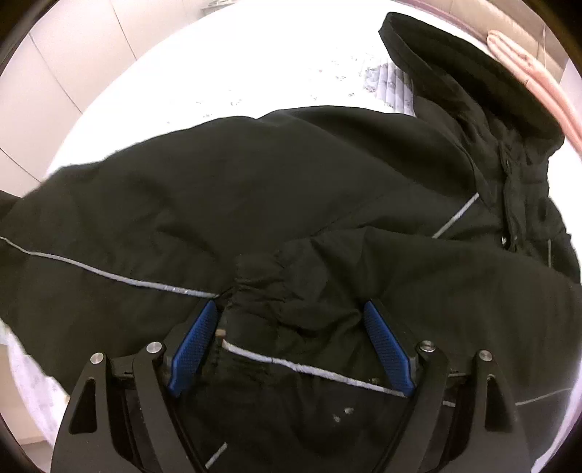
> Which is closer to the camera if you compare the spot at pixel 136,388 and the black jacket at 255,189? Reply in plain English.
Between the spot at pixel 136,388 and the black jacket at 255,189, the lens is nearest to the spot at pixel 136,388.
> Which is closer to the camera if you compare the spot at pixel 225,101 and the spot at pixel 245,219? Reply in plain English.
Between the spot at pixel 225,101 and the spot at pixel 245,219, the lens is nearest to the spot at pixel 245,219.
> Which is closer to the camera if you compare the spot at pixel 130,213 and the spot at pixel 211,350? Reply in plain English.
Between the spot at pixel 130,213 and the spot at pixel 211,350, the lens is nearest to the spot at pixel 211,350.
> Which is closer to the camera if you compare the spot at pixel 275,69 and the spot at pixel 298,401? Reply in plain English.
Between the spot at pixel 275,69 and the spot at pixel 298,401, the lens is nearest to the spot at pixel 298,401.
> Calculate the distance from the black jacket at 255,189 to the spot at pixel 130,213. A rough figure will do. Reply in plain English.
From the black jacket at 255,189 to the spot at pixel 130,213 it is 8 cm.
